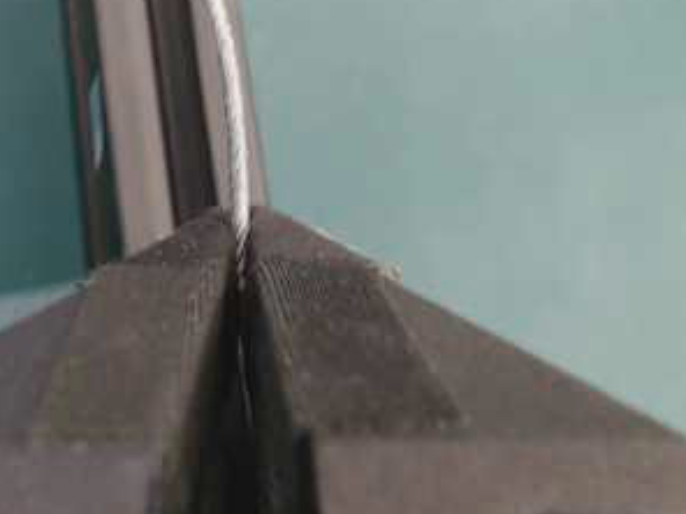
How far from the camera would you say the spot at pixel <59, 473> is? Approx. 8.1 centimeters.
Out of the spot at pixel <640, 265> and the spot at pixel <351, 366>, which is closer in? The spot at pixel <351, 366>.
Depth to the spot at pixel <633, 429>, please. Approx. 9.7 centimeters.
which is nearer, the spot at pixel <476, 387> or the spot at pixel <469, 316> The spot at pixel <476, 387>.
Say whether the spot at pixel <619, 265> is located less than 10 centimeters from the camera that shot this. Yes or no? No.
